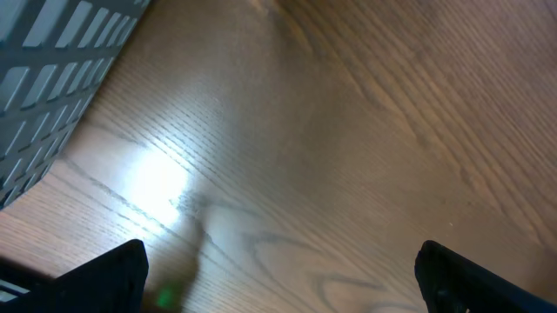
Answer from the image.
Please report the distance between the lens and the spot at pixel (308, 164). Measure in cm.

Maybe 32.8cm.

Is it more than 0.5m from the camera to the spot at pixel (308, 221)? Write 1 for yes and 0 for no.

0

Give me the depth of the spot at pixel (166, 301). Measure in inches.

The depth is 14.3in.

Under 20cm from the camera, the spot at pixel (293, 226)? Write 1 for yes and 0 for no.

0

